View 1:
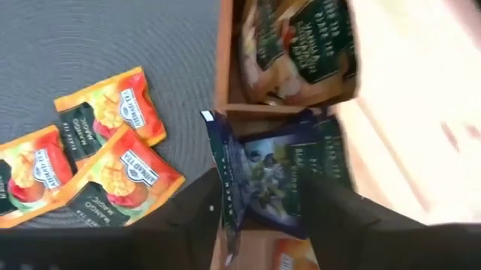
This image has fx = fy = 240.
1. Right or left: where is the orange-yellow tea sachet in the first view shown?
left
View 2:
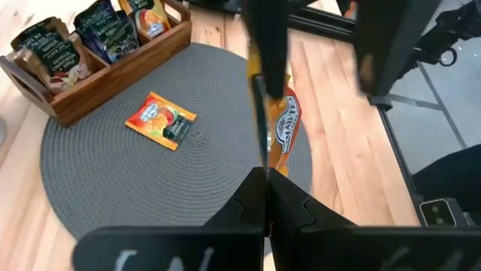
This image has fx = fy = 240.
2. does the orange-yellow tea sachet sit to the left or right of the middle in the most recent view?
left
